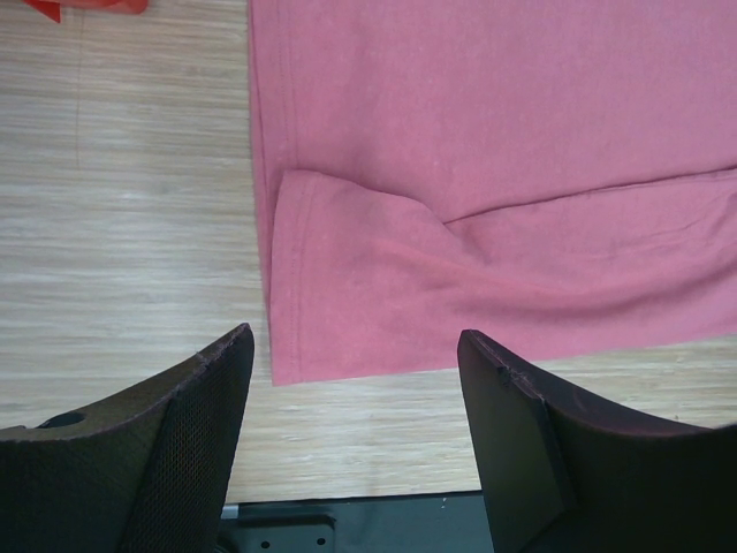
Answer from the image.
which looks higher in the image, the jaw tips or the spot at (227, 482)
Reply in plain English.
The jaw tips are higher in the image.
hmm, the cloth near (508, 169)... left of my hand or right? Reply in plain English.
Relative to my fingers, the cloth near (508, 169) is on my right.
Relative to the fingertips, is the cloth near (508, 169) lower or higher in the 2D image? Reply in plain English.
The cloth near (508, 169) is higher in the 2D image.
